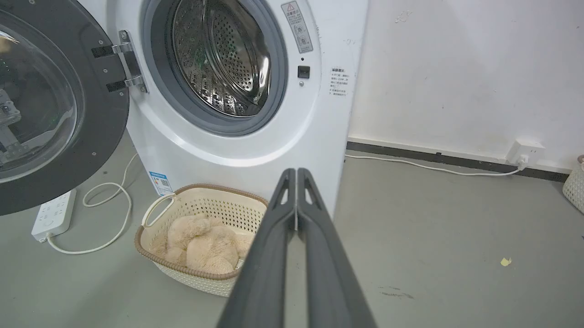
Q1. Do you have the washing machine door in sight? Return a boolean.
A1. true

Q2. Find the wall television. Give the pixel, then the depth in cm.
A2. I don't see the wall television anywhere in the frame.

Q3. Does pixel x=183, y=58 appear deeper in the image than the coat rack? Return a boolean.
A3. I can't tell, because I don't see any coat rack.

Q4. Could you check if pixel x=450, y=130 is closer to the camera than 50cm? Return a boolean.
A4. false

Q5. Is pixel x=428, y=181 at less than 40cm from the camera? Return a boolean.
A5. false

